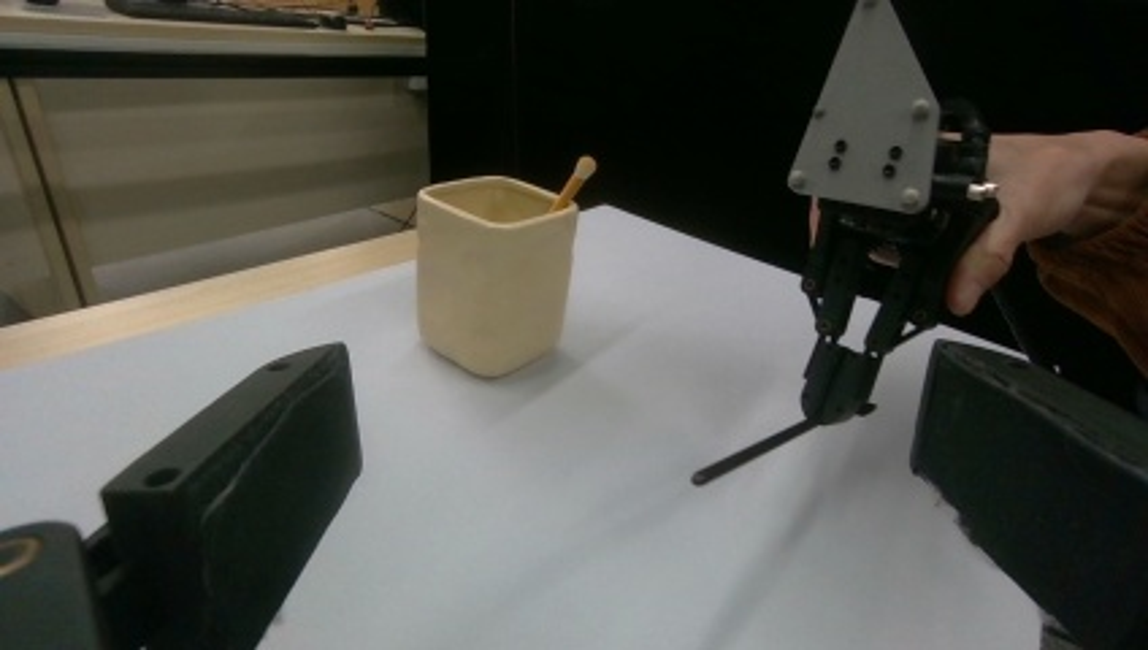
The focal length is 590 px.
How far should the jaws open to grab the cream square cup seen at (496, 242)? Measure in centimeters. 9.8cm
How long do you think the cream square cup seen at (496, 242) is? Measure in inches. Roughly 5.5in at its longest.
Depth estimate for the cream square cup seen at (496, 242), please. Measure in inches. Depth: 13.2in.
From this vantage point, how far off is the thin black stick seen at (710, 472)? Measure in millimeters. About 331mm from the camera.
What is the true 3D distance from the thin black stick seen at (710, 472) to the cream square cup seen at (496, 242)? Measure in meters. It comes to 0.178m.
